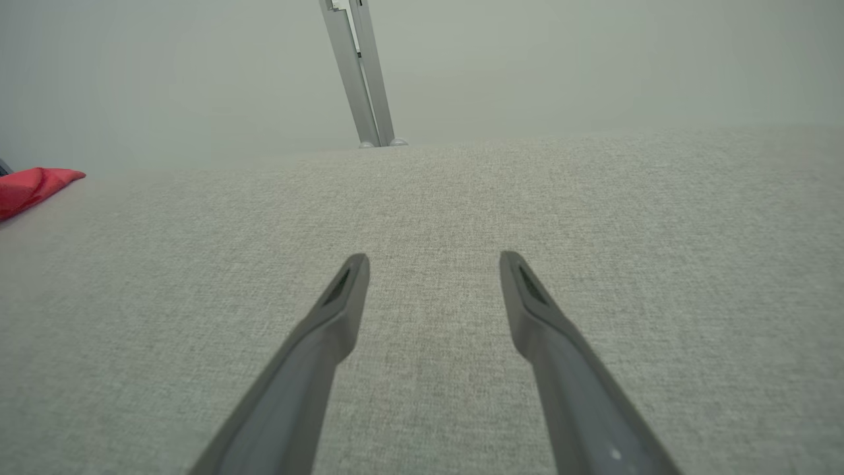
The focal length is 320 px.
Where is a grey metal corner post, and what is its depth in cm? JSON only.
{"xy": [364, 86], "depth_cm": 59.0}
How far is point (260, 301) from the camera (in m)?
0.173
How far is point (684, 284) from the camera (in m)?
0.146
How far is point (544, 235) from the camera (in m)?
0.182
